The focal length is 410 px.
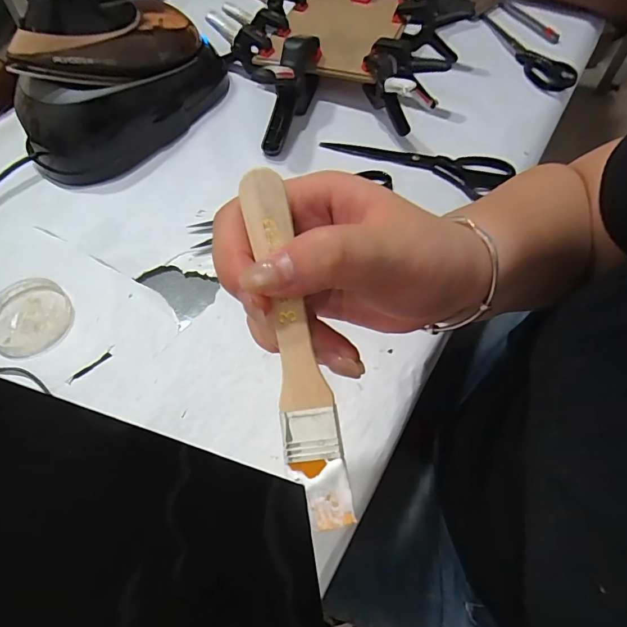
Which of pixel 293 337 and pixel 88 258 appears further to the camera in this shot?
pixel 88 258

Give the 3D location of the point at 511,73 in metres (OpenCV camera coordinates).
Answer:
(0.292, -0.355, 0.658)

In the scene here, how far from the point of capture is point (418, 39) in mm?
647

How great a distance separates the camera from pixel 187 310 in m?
0.444

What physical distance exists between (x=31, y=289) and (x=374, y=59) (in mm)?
496

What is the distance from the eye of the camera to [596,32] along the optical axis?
2.393 feet

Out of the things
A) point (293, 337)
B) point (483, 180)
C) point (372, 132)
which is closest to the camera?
point (293, 337)

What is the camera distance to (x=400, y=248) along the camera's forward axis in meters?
0.160

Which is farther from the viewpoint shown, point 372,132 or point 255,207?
point 372,132

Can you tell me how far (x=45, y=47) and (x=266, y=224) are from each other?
47.6 cm

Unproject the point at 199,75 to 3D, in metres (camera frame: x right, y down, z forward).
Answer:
(-0.161, -0.329, 0.591)

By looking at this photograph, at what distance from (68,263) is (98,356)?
0.434 feet

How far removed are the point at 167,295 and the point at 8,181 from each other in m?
0.287

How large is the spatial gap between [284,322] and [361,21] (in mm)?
683

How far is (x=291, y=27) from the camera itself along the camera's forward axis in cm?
65.0

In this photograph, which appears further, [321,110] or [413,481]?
[321,110]

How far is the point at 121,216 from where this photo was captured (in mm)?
505

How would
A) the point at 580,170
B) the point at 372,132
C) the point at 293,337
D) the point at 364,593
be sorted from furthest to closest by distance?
the point at 372,132 → the point at 364,593 → the point at 580,170 → the point at 293,337

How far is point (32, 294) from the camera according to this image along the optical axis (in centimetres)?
44.6

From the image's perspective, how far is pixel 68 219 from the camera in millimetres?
502

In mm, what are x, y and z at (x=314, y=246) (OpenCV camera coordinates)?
(0, -22, 144)

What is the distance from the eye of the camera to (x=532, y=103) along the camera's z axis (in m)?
0.627

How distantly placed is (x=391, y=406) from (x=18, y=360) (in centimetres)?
37.7
